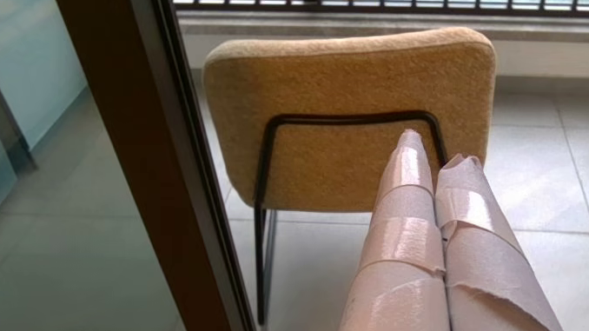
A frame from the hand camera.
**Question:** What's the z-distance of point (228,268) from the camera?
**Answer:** I'd say 39.4 in.

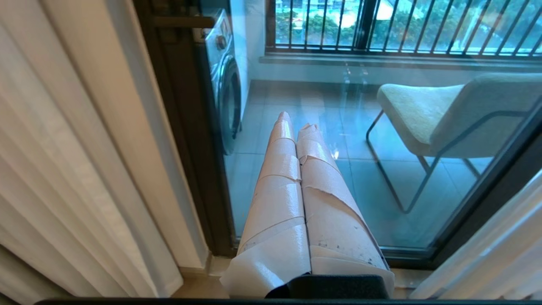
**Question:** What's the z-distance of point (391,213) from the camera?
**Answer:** I'd say 44.8 in.

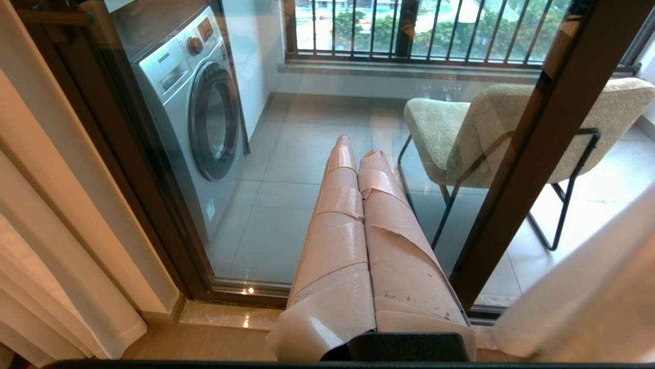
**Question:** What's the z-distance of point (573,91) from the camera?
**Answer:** I'd say 24.2 in.

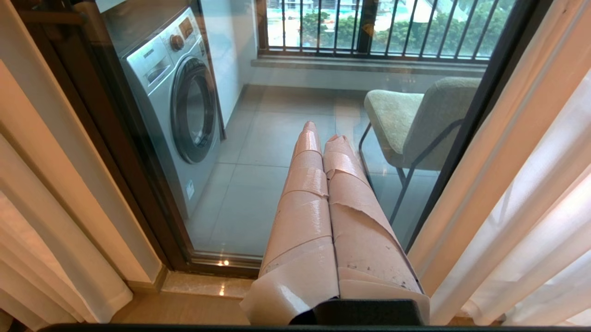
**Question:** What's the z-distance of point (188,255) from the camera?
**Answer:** I'd say 52.4 in.

